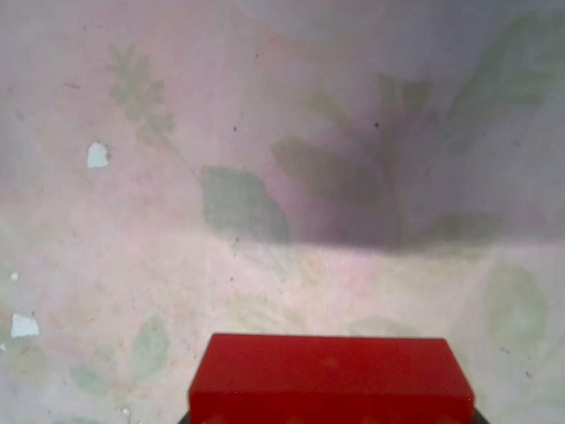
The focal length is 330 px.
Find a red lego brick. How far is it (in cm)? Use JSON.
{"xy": [329, 389], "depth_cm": 6.9}
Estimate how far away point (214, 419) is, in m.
0.068
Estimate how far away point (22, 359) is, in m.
0.170
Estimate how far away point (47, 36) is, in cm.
12.8
